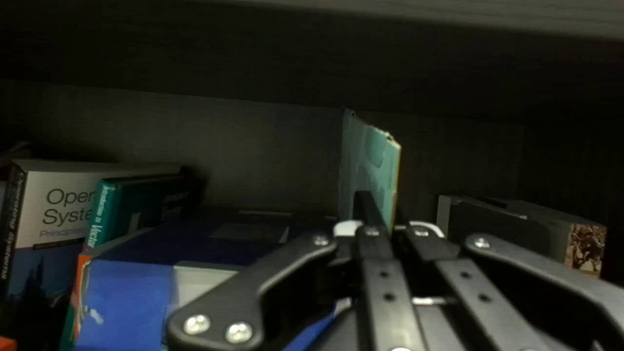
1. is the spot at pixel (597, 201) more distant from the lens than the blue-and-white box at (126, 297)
yes
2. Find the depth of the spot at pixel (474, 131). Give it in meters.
around 0.523 m
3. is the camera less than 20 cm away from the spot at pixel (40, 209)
no
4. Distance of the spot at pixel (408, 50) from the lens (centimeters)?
around 19.7 cm
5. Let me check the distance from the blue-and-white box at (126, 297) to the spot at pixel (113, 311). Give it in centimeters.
around 1.4 cm
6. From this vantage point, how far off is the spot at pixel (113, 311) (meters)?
around 0.262 m
